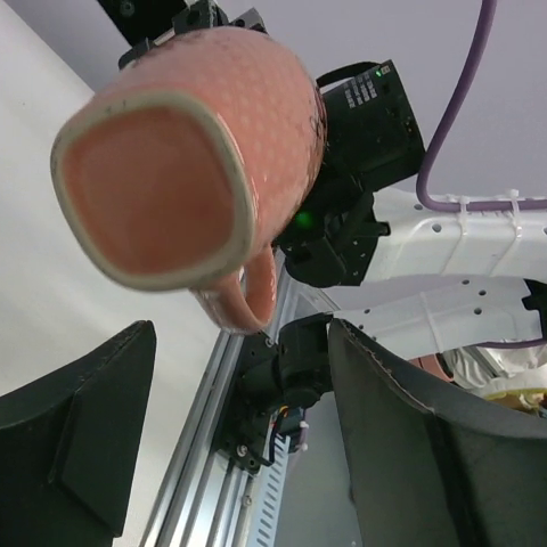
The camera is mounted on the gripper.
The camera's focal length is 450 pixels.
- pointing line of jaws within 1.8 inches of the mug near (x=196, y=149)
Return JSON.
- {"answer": false}
